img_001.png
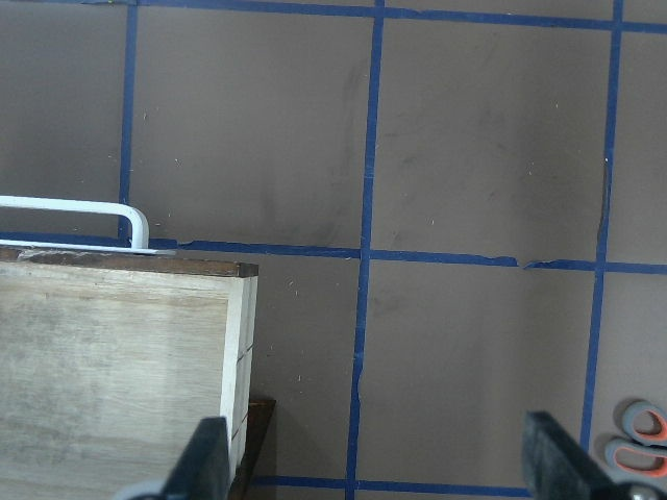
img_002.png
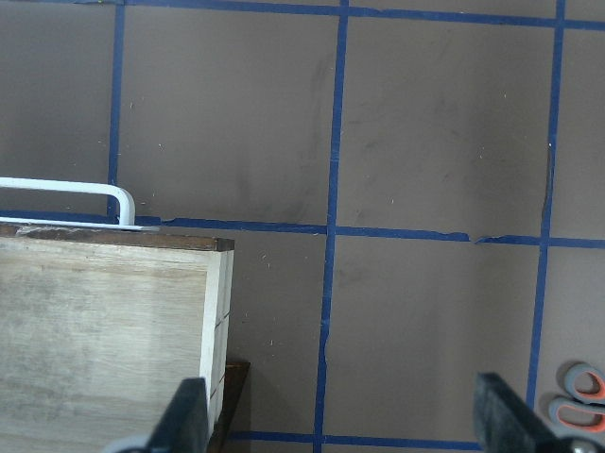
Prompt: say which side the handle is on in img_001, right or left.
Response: left

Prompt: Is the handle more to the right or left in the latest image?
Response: left

